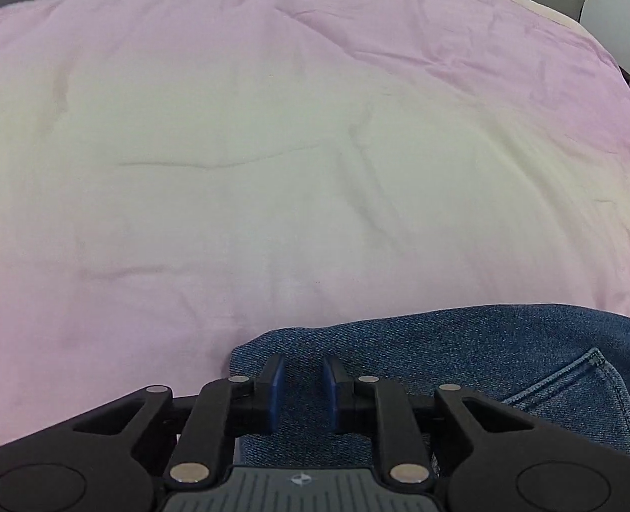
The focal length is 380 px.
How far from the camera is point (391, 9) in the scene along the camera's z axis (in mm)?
387

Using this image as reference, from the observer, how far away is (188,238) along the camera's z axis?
18.1 cm

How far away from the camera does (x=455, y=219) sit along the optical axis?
0.227 m

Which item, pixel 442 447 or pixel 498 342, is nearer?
pixel 442 447

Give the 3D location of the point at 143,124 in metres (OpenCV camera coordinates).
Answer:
(-0.115, -0.091, 0.221)

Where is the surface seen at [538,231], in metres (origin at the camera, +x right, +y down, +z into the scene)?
(0.170, -0.020, 0.244)

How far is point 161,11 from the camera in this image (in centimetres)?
32.8

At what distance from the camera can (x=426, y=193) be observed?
231 millimetres

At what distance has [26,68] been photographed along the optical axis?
237mm

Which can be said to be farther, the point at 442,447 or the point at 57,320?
the point at 57,320

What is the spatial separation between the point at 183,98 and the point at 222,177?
0.093 meters

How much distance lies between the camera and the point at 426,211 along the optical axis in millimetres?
224

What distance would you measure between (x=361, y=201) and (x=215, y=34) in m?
0.244

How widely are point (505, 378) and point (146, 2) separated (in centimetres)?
50.7

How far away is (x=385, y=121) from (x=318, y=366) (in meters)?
0.205

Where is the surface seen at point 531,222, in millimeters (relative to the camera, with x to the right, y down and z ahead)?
(164, -27, 246)

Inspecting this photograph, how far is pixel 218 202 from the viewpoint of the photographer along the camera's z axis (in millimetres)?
195

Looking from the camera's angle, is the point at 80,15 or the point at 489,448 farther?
the point at 80,15

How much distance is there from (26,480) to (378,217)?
0.203 metres

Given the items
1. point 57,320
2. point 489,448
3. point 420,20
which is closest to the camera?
point 489,448

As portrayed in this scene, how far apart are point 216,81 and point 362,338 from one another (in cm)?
22.9

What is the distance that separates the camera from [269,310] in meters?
0.179

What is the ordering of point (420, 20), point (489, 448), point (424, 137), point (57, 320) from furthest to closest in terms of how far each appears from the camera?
point (420, 20) → point (424, 137) → point (57, 320) → point (489, 448)
